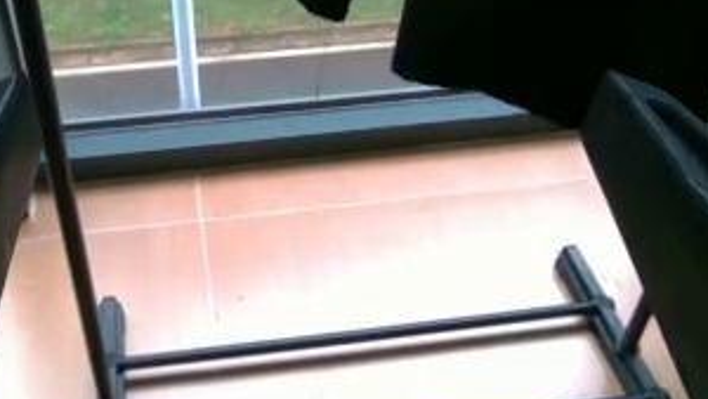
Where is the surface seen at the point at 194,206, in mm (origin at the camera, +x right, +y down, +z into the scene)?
(-279, 11, 1326)

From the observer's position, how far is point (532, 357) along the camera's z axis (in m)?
1.102

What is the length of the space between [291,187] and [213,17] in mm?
332

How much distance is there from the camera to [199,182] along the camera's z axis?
1.378 meters

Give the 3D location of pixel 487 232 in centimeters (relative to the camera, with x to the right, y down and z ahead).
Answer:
(21.5, 5.1, 132.1)

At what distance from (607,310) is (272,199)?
0.559 m

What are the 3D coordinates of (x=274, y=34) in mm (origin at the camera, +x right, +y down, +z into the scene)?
(-138, -285, 1301)

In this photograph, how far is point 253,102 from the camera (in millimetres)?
1366

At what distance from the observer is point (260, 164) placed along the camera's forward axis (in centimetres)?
142.9

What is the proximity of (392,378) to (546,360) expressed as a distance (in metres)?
0.215

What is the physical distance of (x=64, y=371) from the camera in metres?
1.024

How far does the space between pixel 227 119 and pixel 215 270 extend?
31.6 cm

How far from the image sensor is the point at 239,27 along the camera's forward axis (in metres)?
1.290

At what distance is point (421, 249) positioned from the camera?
1.273 meters

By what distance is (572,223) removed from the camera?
1354mm

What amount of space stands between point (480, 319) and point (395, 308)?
0.121 metres

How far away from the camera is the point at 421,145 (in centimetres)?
149.8

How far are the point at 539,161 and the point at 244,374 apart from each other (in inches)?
29.50
